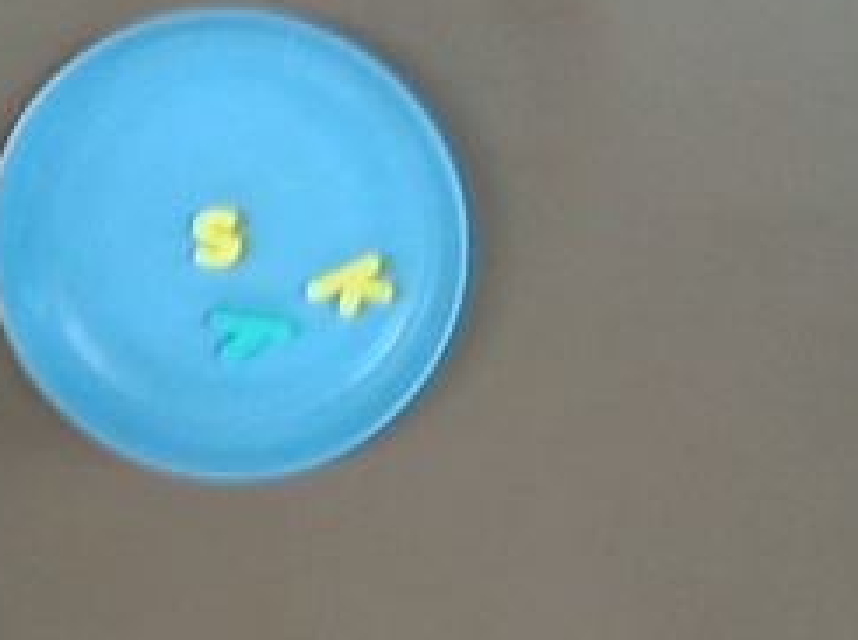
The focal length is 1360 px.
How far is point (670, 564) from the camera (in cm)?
61.9
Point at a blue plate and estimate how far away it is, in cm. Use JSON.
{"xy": [225, 246], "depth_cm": 57.3}
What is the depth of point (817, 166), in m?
0.578
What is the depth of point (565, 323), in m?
0.593
